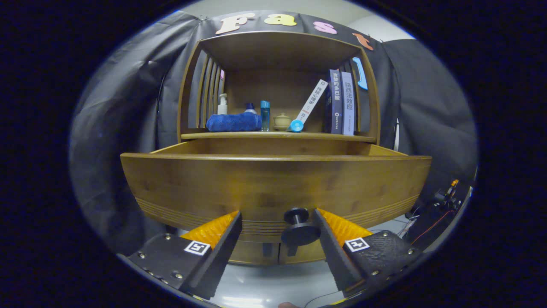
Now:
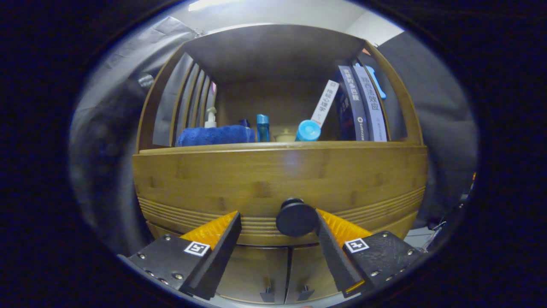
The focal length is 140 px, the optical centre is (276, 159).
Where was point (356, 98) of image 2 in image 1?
[337, 98]
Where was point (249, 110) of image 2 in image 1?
[253, 94]
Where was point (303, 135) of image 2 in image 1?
[293, 127]
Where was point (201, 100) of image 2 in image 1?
[215, 86]
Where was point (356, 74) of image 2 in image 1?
[342, 78]
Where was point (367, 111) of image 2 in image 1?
[343, 109]
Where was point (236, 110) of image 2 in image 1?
[242, 94]
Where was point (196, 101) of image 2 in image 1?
[211, 88]
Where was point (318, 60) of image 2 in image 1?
[316, 58]
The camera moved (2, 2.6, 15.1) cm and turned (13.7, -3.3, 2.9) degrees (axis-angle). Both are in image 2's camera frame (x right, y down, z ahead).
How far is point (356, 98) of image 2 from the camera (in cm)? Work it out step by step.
Match in image 1: (337, 98)
Lens distortion: too large to triangulate
Estimated depth ≈ 26.6 cm
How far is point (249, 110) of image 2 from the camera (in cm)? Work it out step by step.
Match in image 1: (253, 94)
Lens distortion: too large to triangulate
Estimated depth ≈ 50.2 cm
